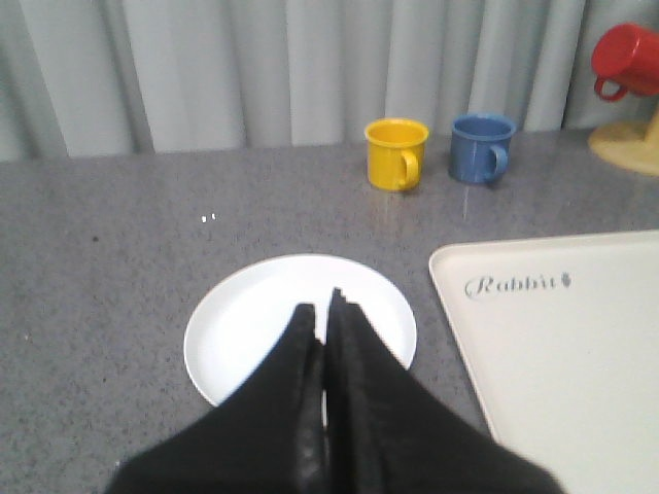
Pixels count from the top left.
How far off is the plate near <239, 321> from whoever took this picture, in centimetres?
44.6
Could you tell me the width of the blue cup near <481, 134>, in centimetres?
7.1
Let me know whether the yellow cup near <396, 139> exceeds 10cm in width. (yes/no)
no
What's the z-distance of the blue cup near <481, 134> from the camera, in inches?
25.2
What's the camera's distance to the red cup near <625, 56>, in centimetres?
58.5
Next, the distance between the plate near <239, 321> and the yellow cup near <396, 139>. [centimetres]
32.1
